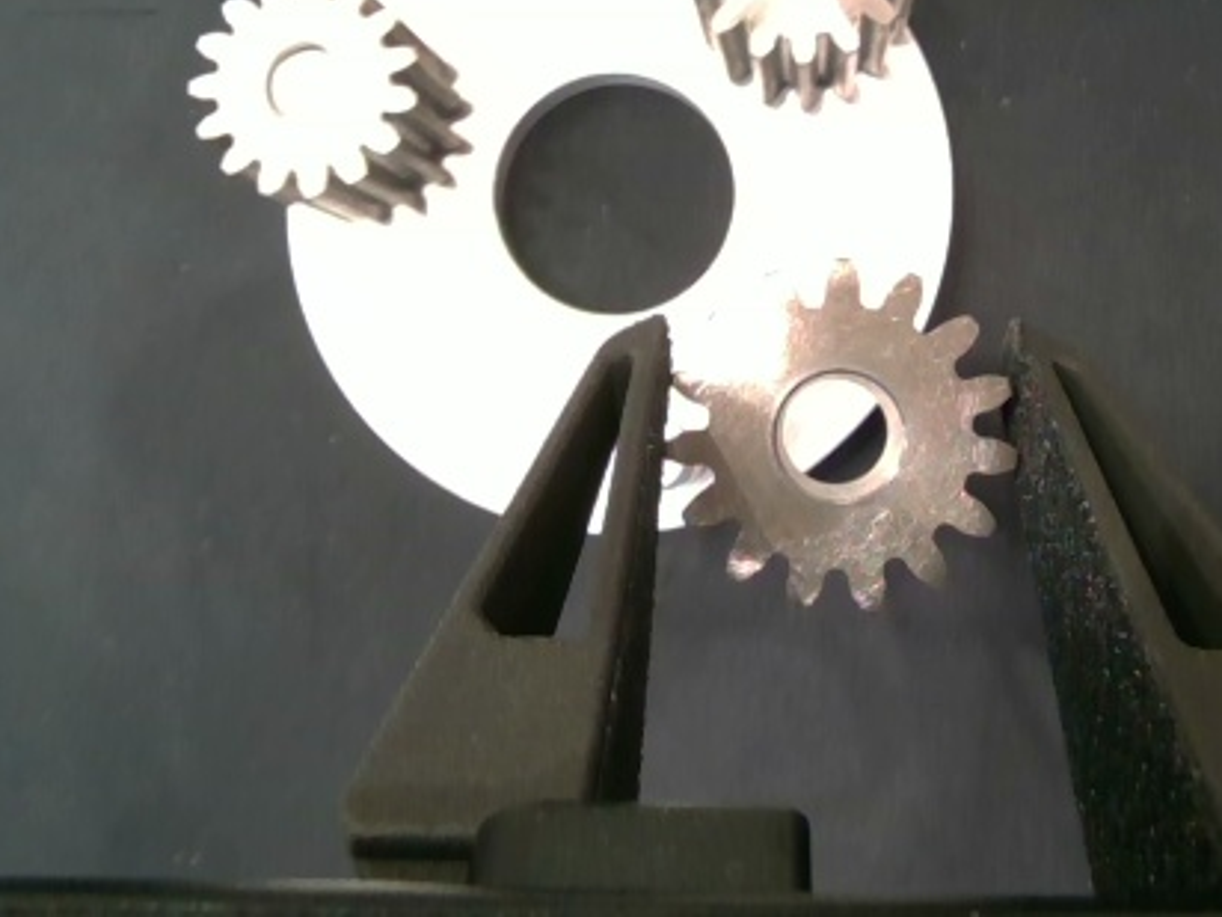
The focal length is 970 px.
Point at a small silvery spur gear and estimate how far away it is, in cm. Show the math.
Location: (327, 87)
Edge pixels: (255, 180), (403, 26)
Span in pixels = sqrt((403 - 255)^2 + (180 - 26)^2) = 214 px
True span: about 4.0 cm
Depth = focal length * true span / span in pixels = 970 * 4.0 / 214 = 18.1 cm
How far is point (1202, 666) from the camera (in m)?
0.076
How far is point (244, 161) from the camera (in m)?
0.176
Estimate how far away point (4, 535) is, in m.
0.210
